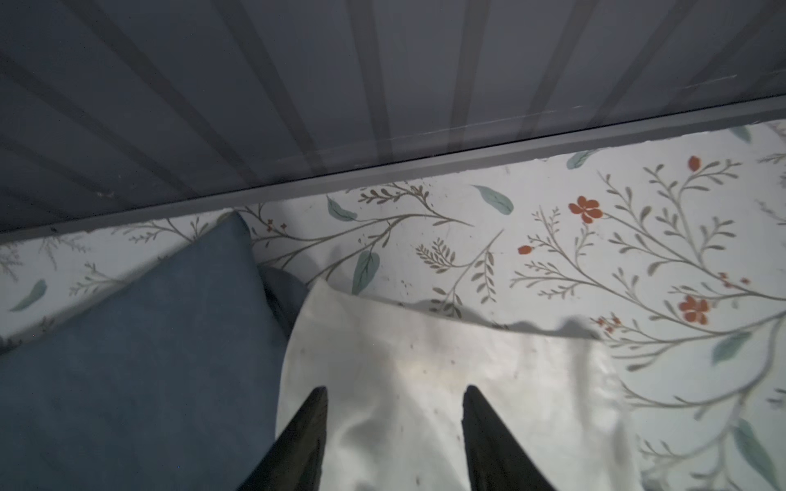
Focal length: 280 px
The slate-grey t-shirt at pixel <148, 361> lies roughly 14 cm from the fingertips.
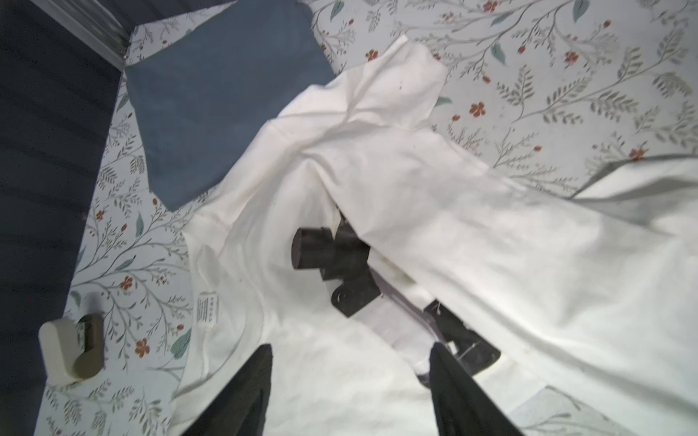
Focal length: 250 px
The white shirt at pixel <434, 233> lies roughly 16 cm from the fingertips.
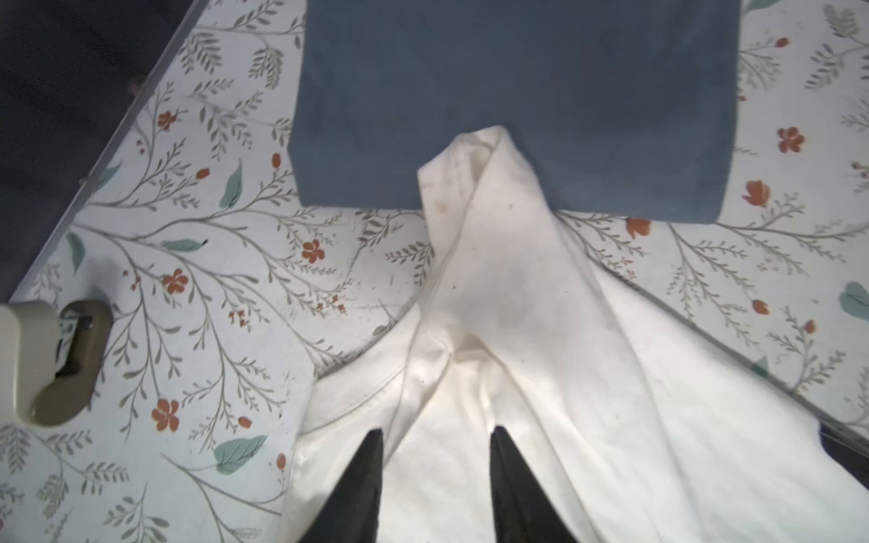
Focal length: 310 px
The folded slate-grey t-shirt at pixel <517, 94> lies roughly 17 cm from the fingertips.
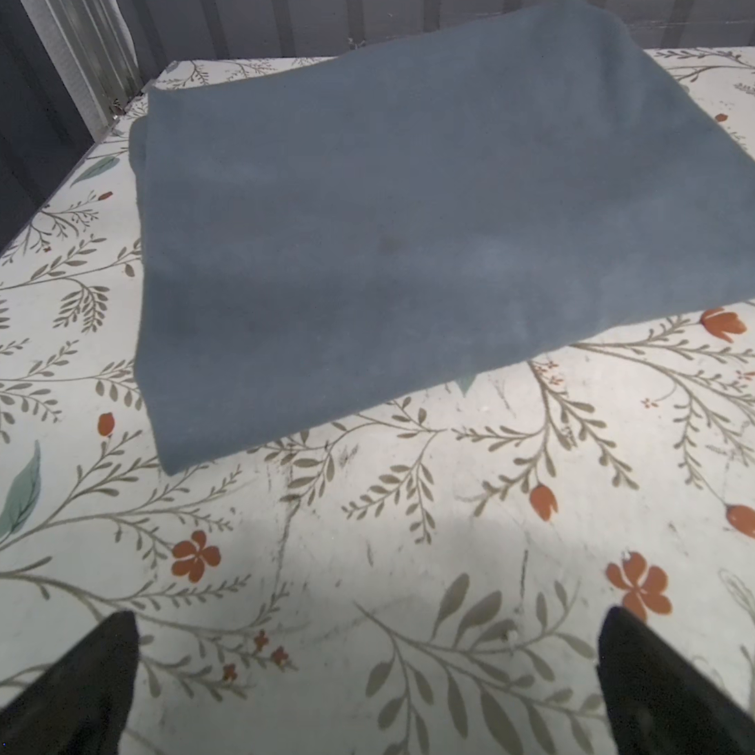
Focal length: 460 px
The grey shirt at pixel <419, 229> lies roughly 13 cm from the fingertips.
